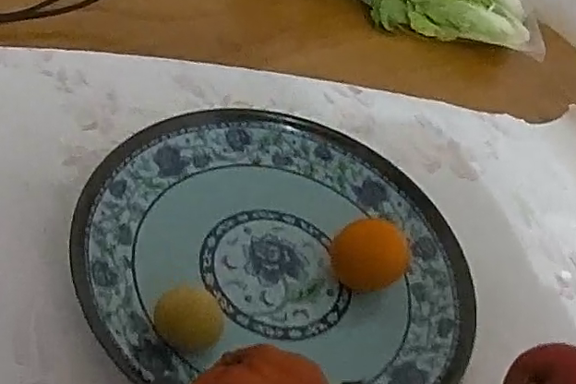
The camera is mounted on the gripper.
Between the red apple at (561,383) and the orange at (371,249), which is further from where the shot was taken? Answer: Of the orange at (371,249) and the red apple at (561,383), the one with the larger depth is the orange.
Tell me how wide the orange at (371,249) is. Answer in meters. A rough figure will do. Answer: The orange at (371,249) has a width of 0.03 m.
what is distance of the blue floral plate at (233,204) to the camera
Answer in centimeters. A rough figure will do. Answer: The range from the camera to the blue floral plate at (233,204) is 26 cm.
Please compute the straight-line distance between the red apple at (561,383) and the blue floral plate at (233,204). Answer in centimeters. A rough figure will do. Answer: Between the red apple at (561,383) and the blue floral plate at (233,204), the distance is 17 cm.
